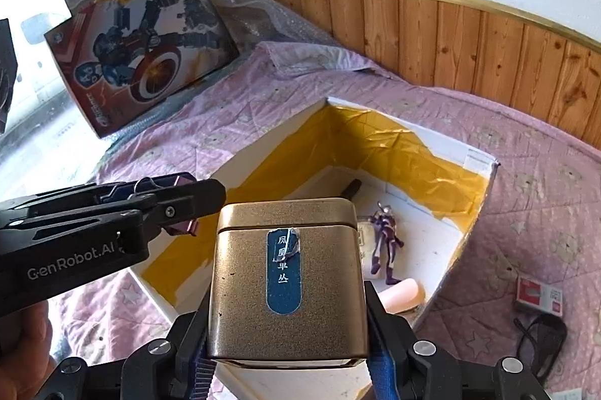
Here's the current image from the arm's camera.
What gripper opening do I need for the gold tin at (288, 282)?
roughly 4.4 cm
In this picture, how far from the camera is the red-and-white packet at (539, 297)?
roughly 24.9 cm
